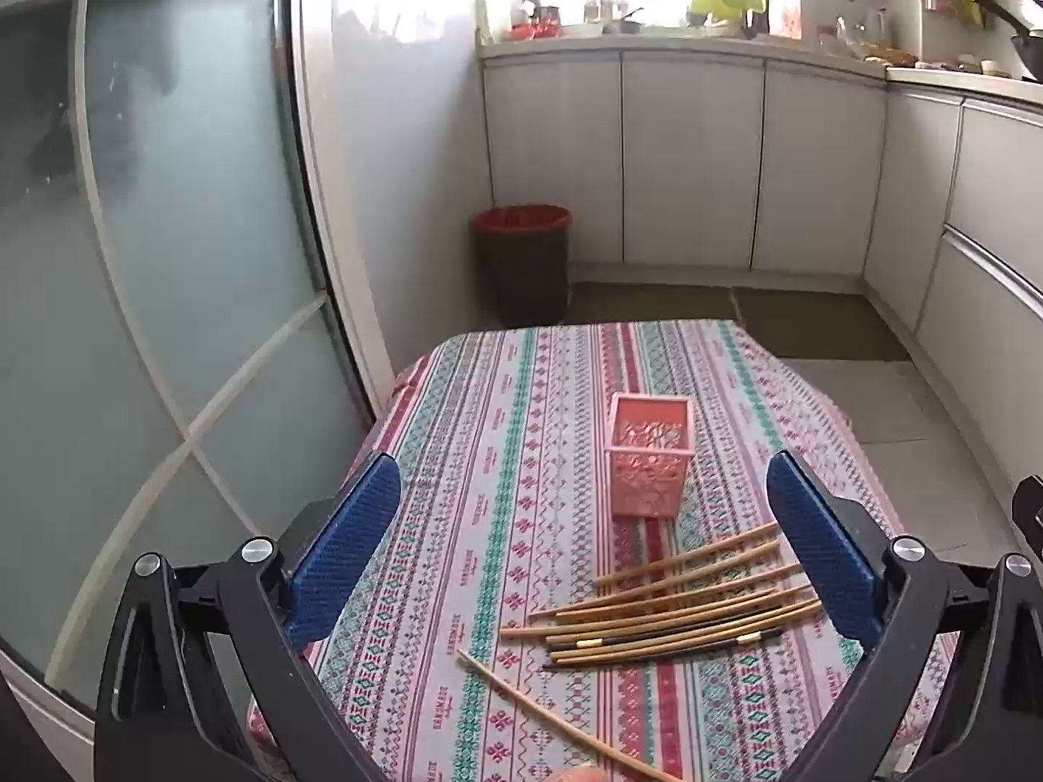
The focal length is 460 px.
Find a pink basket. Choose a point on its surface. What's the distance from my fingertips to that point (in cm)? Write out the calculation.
Where the fingertips would meet: pixel (585, 449), depth ≈ 13.1 cm
Pink basket: pixel (653, 432), depth ≈ 42.5 cm
Forward = object depth - fingertip depth = 42.5 - 13.1 = 29.4 cm
Right of the fingertips ≈ 6.5 cm
Down from the fingertips ≈ 6.2 cm
Distance = √(forward² + right² + down²) = √(29.4² + 6.5² + 6.2²) = 30.7 cm
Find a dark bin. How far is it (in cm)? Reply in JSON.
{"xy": [522, 242], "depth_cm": 110.6}
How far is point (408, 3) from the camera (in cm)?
69.1
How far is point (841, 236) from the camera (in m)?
1.247
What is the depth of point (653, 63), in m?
1.072
